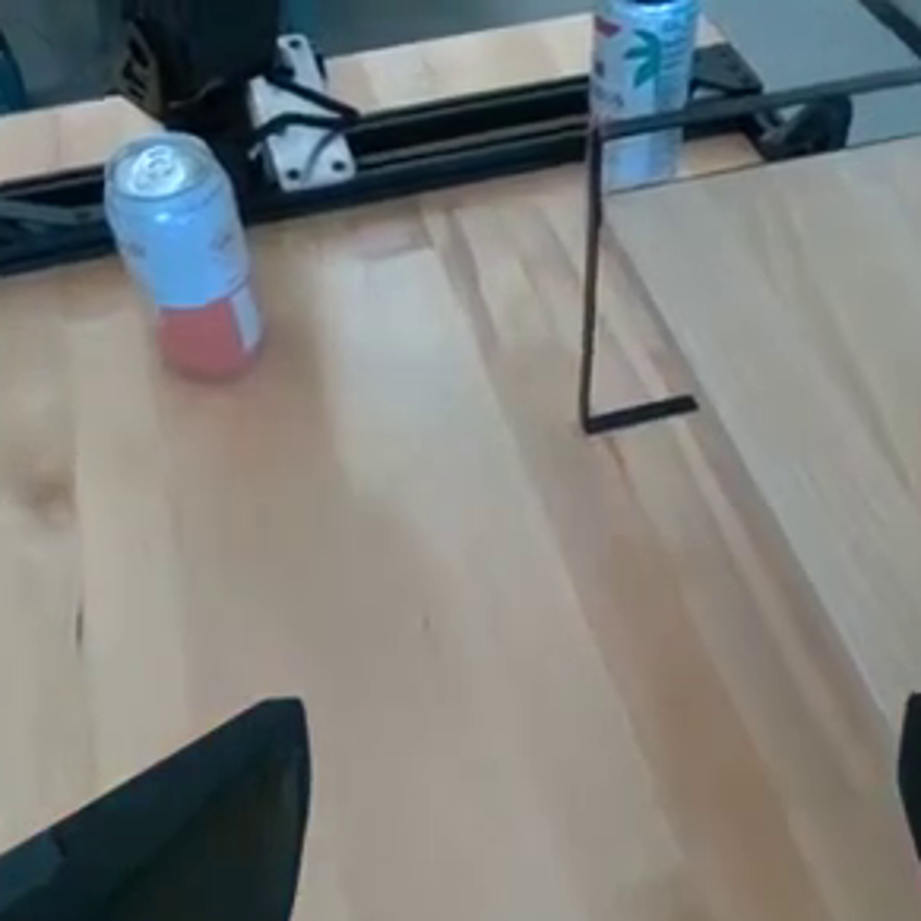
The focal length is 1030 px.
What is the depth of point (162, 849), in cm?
7.1
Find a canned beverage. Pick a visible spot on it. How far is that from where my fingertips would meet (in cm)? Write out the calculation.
Where the fingertips would meet: pixel (606, 741), depth ~ 10.9 cm
Canned beverage: pixel (175, 223), depth ~ 51.0 cm
Ahead = object depth - fingertip depth = 51.0 - 10.9 = 40.1 cm
Right of the fingertips ~ -17.5 cm
Down from the fingertips ~ -18.9 cm
Total distance = sqrt(ahead**2 + right**2 + down**2) = sqrt(40.1**2 + (-17.5)**2 + (-18.9)**2) = 47.7 cm
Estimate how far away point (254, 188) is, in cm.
67.6
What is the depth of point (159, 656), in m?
0.492
